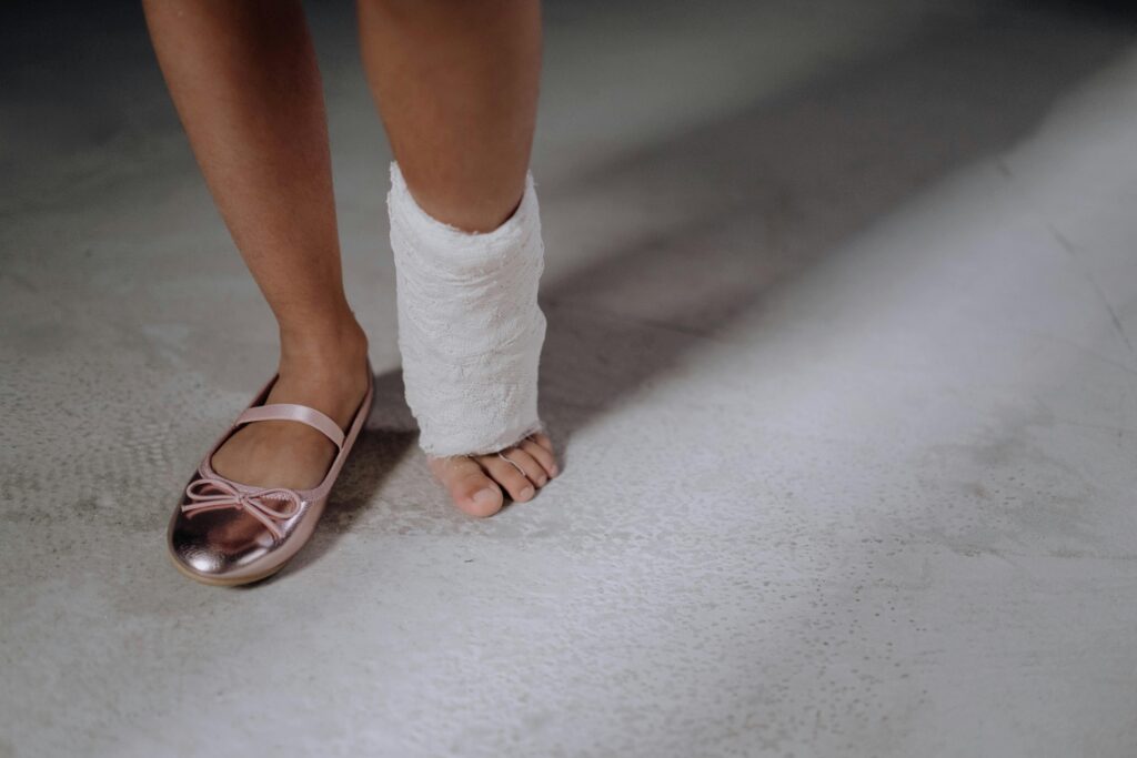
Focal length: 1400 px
Question: Measure the shoe bow at (242, 502) for me, longest side.
(A) 6.4 cm (B) 3.4 cm (C) 1.8 cm
Answer: (A) 6.4 cm

Question: How wide must the gripper open to fit around the pink ballet flat at (254, 514)?
(A) 7.3 cm (B) 13.6 cm
Answer: (A) 7.3 cm

Question: Planning a pinch grasp on the orthopedic cast at (469, 323): how wide is it?
(A) 7.9 cm (B) 17.0 cm
Answer: (A) 7.9 cm

